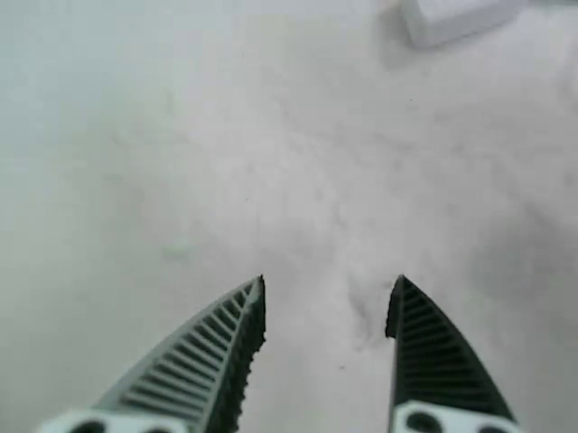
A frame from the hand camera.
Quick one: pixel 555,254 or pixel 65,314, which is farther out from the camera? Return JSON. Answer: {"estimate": "pixel 65,314"}
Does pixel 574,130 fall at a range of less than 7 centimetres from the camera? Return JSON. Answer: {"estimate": false}
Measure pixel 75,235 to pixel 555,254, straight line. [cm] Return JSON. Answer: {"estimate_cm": 21.4}
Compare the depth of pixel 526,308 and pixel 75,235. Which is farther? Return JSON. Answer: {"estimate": "pixel 75,235"}
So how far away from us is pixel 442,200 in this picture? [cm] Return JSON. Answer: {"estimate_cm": 17.2}
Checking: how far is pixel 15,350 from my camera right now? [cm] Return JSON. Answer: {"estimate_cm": 19.6}
